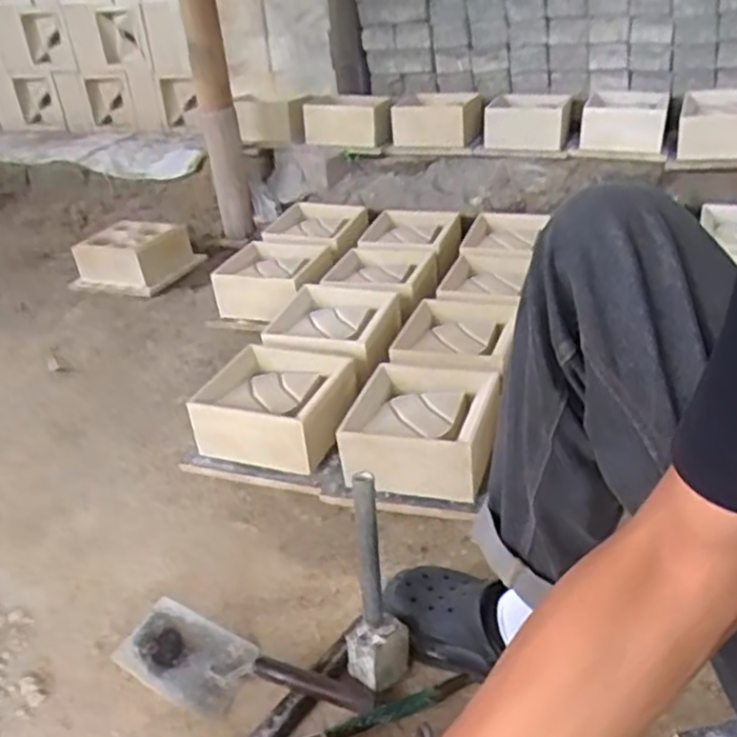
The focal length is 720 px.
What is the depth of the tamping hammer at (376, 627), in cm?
74.6
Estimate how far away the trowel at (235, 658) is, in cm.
79.9
